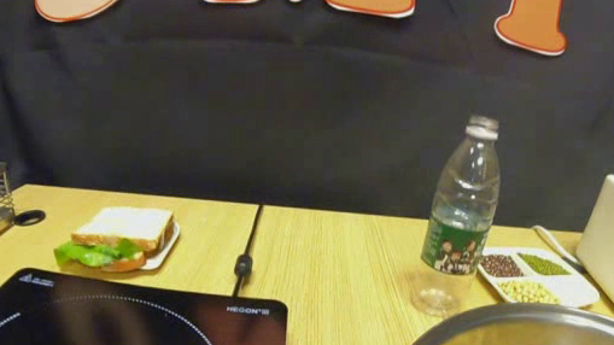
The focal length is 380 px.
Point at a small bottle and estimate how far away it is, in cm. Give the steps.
Location: (466, 196)
Opposite edges: (431, 208), (491, 224)
Apparent size = √((491 − 431)² + (224 − 208)²) = 62 px
Actual size ≈ 6.0 cm
Depth = focal length × actual size / apparent size = 380 × 6.0 / 62 = 36.8 cm
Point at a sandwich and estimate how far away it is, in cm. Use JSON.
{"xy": [123, 235], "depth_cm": 37.5}
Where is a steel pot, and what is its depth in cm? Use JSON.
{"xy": [547, 338], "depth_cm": 28.7}
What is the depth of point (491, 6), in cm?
51.9
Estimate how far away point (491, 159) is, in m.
0.337
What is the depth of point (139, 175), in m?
0.626
